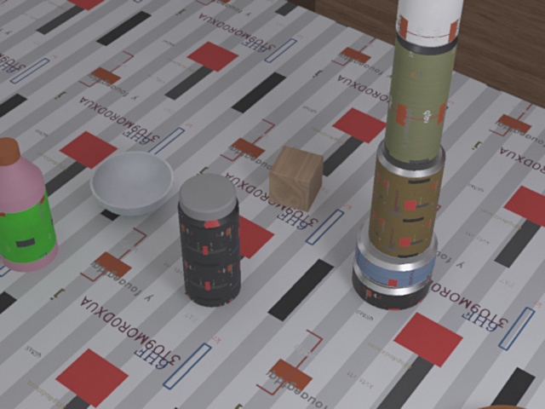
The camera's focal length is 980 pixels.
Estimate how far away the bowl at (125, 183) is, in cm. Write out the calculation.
Actual span ≈ 9.6 cm
Endpoints: (90, 183), (173, 183)
Apparent span = 173 − 90 = 83 px
Depth = focal length × actual span / apparent span = 980 × 9.6 / 83 = 113.3 cm
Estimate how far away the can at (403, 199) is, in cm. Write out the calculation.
Actual span ≈ 6.4 cm
Endpoints: (372, 196), (438, 203)
Apparent span = √((438 − 372)² + (203 − 196)²) = 66 px
Depth = focal length × actual span / apparent span = 980 × 6.4 / 66 = 95.0 cm
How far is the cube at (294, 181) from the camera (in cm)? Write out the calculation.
Actual span ≈ 6.8 cm
Endpoints: (288, 206), (302, 150)
Apparent span = √((302 − 288)² + (206 − 150)²) = 58 px
Depth = focal length × actual span / apparent span = 980 × 6.8 / 58 = 114.9 cm
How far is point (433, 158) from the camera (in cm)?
93.2
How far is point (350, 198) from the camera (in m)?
1.17
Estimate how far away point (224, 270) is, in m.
1.01
